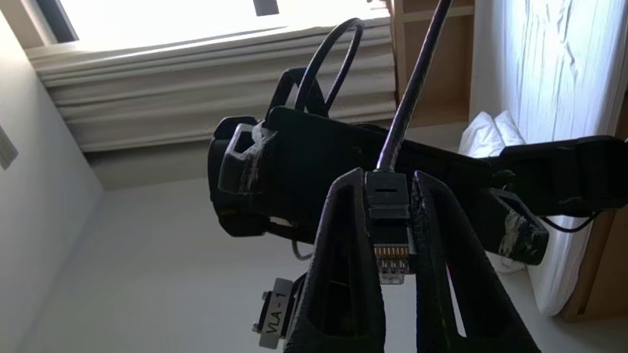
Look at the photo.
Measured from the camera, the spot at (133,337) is 187.7 centimetres away.
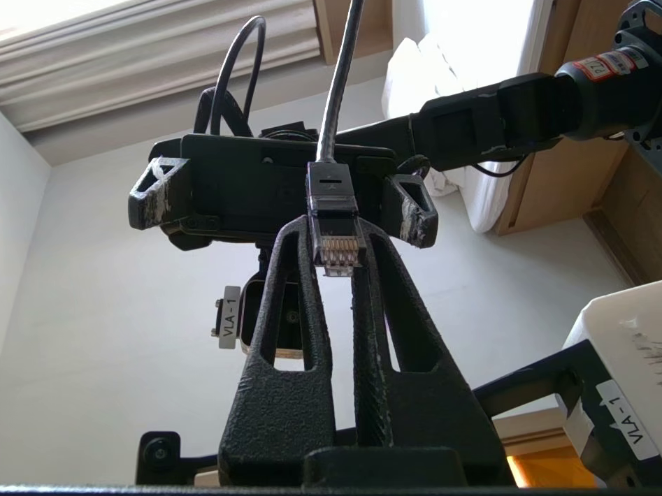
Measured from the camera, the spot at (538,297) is 160.6 centimetres away.
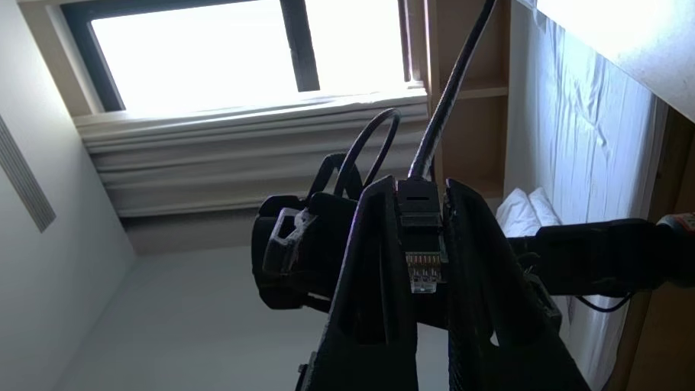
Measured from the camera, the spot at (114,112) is 261.5 centimetres away.
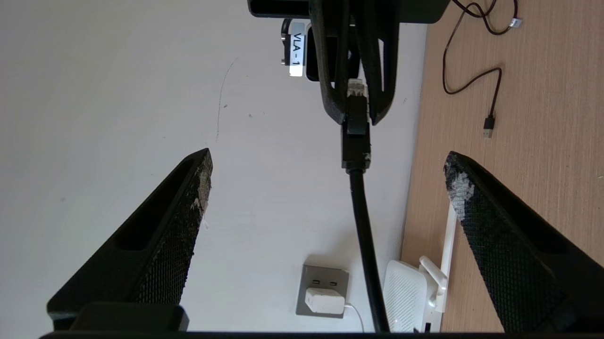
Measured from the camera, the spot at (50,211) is 48.7 centimetres away.
